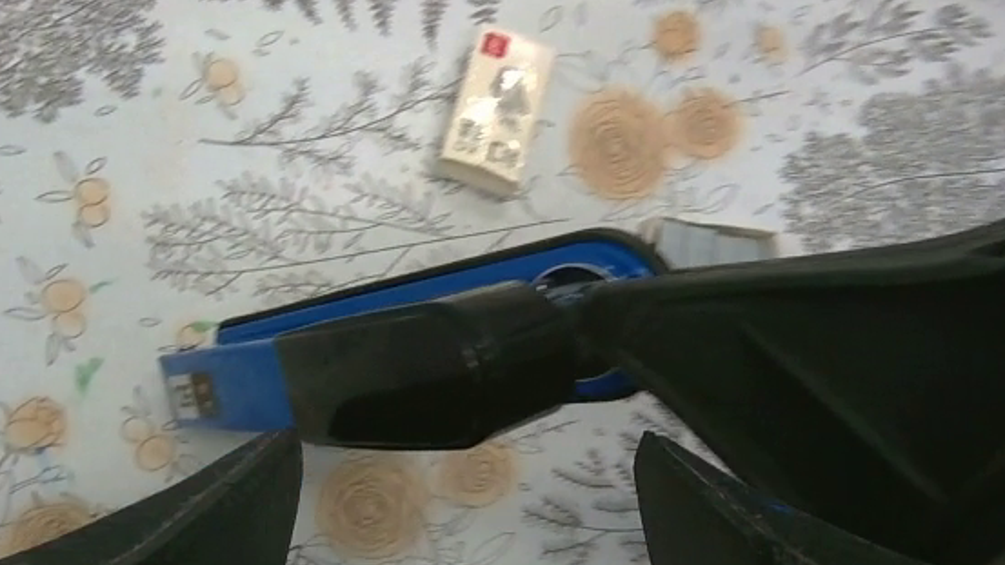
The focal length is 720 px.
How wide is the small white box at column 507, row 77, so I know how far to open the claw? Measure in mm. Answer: 29 millimeters
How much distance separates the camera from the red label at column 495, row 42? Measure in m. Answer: 0.26 meters
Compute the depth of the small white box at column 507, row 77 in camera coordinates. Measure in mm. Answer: 256 millimeters
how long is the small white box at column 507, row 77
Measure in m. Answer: 0.06 meters
